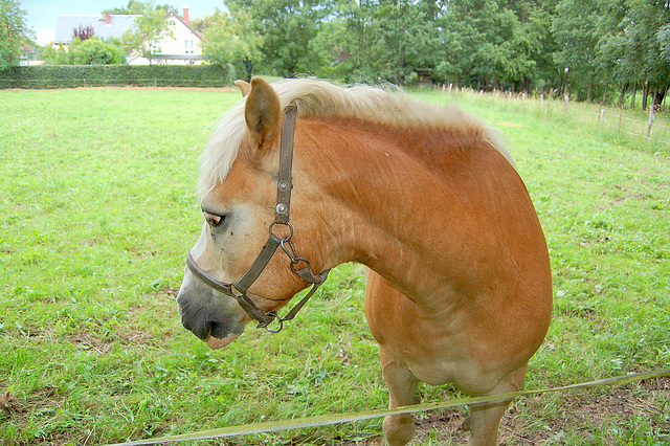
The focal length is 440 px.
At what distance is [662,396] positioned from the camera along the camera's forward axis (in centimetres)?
324

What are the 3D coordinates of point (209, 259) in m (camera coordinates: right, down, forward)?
(-0.45, 0.13, 1.58)

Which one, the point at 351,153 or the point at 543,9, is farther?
the point at 543,9

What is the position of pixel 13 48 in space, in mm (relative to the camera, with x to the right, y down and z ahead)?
(-22922, -12412, 31656)

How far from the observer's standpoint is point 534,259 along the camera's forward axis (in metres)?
1.96

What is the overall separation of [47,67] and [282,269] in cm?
4027

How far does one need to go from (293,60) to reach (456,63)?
1614 cm

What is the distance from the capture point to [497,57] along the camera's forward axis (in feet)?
127

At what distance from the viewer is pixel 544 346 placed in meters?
3.78

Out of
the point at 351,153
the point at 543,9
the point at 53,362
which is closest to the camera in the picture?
the point at 351,153

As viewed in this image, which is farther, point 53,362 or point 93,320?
point 93,320

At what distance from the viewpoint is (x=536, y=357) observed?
141 inches

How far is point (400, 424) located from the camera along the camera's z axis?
2.46 meters

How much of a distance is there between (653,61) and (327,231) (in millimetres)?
27507

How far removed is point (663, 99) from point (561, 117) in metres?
20.3

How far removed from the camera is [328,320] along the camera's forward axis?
4.21 metres

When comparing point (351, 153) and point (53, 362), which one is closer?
point (351, 153)

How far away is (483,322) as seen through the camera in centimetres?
184

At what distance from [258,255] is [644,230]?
21.0ft

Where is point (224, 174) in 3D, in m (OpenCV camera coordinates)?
(-0.36, -0.16, 1.45)

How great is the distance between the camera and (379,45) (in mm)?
39125

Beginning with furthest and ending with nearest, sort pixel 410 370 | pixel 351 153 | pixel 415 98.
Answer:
pixel 410 370
pixel 415 98
pixel 351 153

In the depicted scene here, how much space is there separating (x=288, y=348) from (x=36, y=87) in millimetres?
37841
